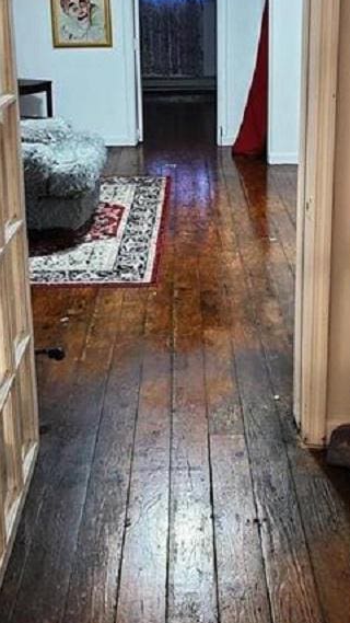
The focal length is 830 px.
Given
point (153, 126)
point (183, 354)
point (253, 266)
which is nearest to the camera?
point (183, 354)

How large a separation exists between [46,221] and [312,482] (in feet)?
8.82

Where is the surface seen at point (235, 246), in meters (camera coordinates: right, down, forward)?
(0.33, -0.35, 4.47)

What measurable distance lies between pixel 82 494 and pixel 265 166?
14.3ft

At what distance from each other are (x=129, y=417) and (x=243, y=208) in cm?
267

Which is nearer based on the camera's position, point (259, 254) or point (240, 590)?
point (240, 590)

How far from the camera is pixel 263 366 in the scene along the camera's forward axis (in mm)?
3110

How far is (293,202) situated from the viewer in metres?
5.29

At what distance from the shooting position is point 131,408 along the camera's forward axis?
2.84 m

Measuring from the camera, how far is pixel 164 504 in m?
2.34

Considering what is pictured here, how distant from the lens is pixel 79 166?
4556 millimetres

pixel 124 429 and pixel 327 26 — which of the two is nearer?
pixel 327 26

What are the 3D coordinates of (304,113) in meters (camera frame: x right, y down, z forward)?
(0.37, -0.56, 2.31)

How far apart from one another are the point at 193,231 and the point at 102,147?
1048mm

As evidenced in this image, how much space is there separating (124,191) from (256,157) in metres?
1.47

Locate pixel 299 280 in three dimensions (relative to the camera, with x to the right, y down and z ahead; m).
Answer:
(0.38, -0.09, 2.52)

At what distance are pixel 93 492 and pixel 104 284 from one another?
1.67 metres

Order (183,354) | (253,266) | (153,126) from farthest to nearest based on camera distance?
(153,126), (253,266), (183,354)

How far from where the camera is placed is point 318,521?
225cm

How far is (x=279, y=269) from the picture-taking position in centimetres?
409

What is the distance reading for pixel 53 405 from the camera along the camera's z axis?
2.87 metres

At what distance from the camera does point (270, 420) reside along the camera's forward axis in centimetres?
274

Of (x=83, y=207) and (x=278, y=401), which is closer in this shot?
(x=278, y=401)
